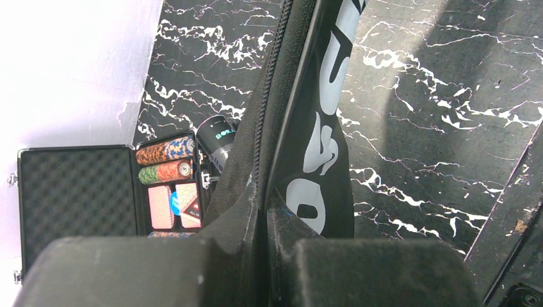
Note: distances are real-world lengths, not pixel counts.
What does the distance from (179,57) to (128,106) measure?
0.623 feet

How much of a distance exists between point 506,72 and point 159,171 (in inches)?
22.55

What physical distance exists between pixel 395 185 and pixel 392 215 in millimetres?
41

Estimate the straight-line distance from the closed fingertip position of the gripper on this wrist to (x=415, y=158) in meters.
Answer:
0.274

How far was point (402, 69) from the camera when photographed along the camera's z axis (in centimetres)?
35.3

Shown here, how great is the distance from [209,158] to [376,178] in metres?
0.296

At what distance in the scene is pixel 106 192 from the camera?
60.8cm

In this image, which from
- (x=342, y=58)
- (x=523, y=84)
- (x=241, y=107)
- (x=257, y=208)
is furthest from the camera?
(x=241, y=107)

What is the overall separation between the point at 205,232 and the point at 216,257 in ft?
0.146

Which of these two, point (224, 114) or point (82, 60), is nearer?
point (224, 114)

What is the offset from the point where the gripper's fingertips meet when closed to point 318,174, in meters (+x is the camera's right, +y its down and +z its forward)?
(0.035, -0.006, 0.025)

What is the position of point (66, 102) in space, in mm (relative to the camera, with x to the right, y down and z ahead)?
(-415, -112, 572)

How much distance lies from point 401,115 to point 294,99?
287mm

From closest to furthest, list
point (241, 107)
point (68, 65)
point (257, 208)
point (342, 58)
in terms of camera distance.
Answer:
point (257, 208) < point (342, 58) < point (241, 107) < point (68, 65)

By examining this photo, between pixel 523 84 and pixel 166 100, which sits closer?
pixel 523 84

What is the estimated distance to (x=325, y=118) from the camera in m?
0.166

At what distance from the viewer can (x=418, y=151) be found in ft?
1.130

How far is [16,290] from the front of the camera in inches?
20.55

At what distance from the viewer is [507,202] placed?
0.301 meters

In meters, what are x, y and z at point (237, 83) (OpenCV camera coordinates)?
(-0.052, -0.134, 0.508)

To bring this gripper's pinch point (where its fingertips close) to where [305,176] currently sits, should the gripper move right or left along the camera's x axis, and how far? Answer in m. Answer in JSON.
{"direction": "right", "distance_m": 0.025}

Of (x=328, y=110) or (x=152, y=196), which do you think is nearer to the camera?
(x=328, y=110)

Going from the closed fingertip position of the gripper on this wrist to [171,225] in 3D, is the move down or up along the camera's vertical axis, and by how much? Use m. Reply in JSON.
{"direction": "down", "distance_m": 0.128}

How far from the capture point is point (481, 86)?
1.012 ft

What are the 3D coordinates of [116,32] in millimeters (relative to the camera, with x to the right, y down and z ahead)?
(-322, -266, 591)

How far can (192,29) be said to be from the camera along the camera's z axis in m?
0.577

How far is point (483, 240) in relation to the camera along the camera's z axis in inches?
12.27
